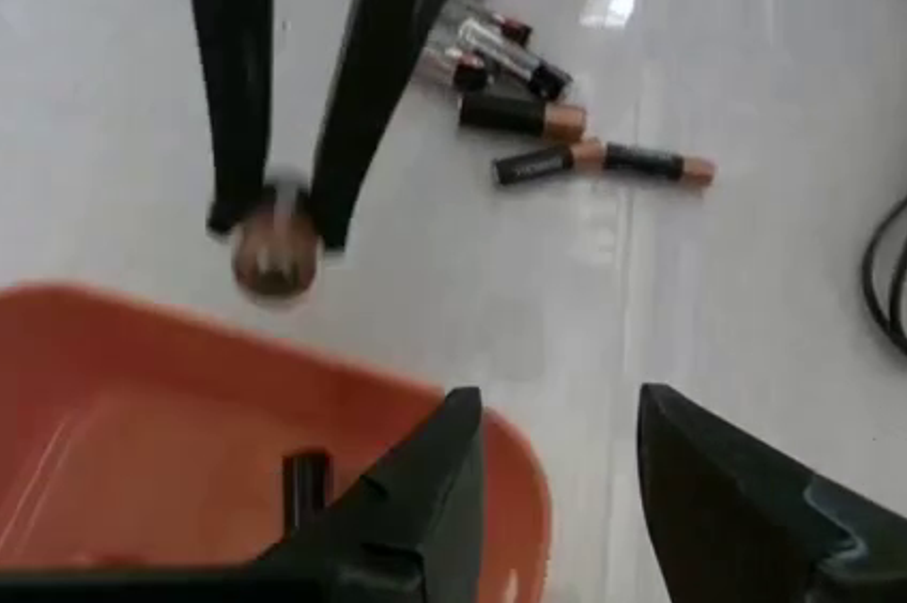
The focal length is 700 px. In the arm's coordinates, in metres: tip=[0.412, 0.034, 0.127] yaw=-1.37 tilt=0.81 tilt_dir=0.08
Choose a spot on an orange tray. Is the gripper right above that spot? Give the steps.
Orange tray: pixel (137, 409)
Spot straight below the gripper: (501, 509)
Error right in the image ≈ -0.105 m
Error up in the image ≈ 0.033 m
Image right, in the arm's axes = (cos(yaw), sin(yaw)) = (cos(-1.37), sin(-1.37)) = (0.199, -0.980)
Image up, in the arm's axes = (-sin(yaw), cos(yaw)) = (0.980, 0.199)
Move = error right * image right + error up * image up = -0.105 * (0.199, -0.980) + 0.033 * (0.980, 0.199) = (0.011, 0.109) m
Goal = tip + move = (0.412, 0.034) + (0.011, 0.109) = (0.423, 0.143) m
Distance to move = sqrt(0.011^2 + 0.109^2) = 0.110 m
Lined up (within 0.02 m)? 0.110 >= 0.02, so no
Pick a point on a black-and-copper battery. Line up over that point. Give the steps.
Black-and-copper battery: pixel (531, 118)
Spot straight below the gripper: (501, 509)
Error right in the image ≈ 0.016 m
Error up in the image ≈ 0.147 m
Image right, in the arm's axes = (cos(yaw), sin(yaw)) = (cos(-1.37), sin(-1.37)) = (0.199, -0.980)
Image up, in the arm's axes = (-sin(yaw), cos(yaw)) = (0.980, 0.199)
Move = error right * image right + error up * image up = 0.016 * (0.199, -0.980) + 0.147 * (0.980, 0.199) = (0.147, 0.014) m
Goal = tip + move = (0.412, 0.034) + (0.147, 0.014) = (0.559, 0.048) m
Distance to move = sqrt(0.147^2 + 0.014^2) = 0.148 m
Lined up before moving (within 0.02 m)? 0.148 >= 0.02, so no
